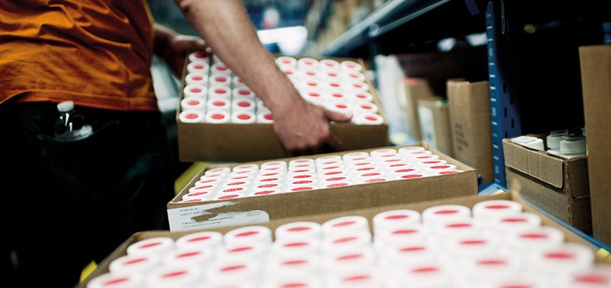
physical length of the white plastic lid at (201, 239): 44 mm.
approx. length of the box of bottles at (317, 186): 358 mm.
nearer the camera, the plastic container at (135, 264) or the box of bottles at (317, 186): The plastic container.
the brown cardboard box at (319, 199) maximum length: 334 mm.
